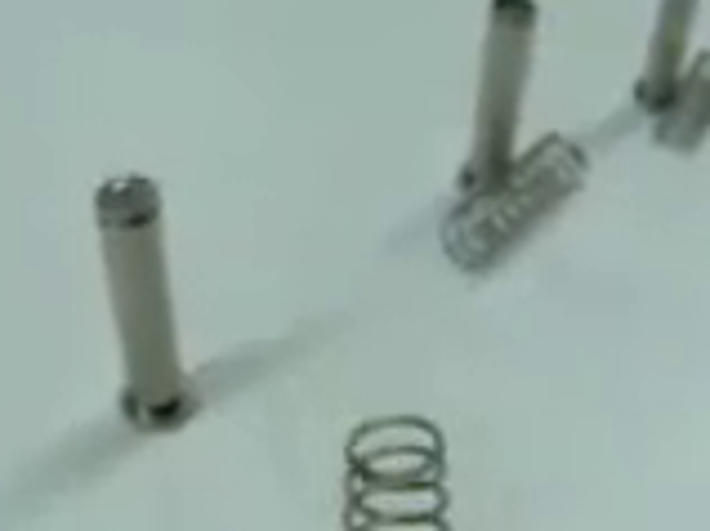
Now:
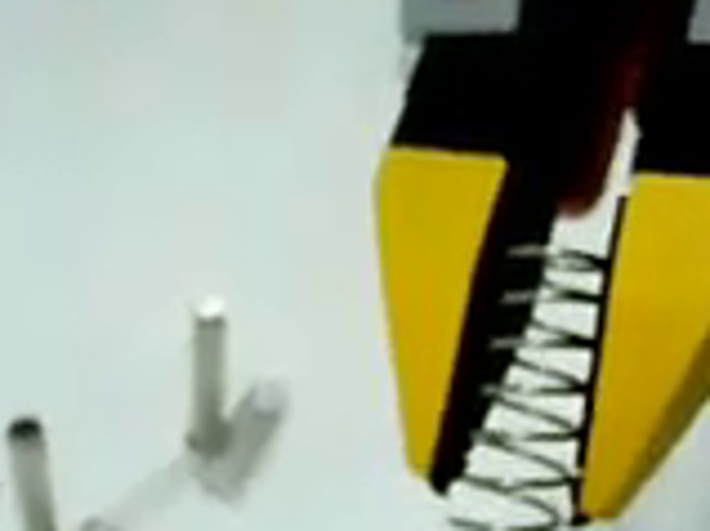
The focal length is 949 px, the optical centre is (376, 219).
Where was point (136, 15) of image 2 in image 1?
out of view
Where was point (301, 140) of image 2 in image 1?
out of view
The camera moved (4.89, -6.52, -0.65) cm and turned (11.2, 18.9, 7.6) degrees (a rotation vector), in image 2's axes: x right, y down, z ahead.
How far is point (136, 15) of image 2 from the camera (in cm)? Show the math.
Match in image 1: out of view, so can't triangulate
Depth: about 85.6 cm
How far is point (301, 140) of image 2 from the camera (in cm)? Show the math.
Match in image 1: out of view, so can't triangulate
Depth: about 61.4 cm
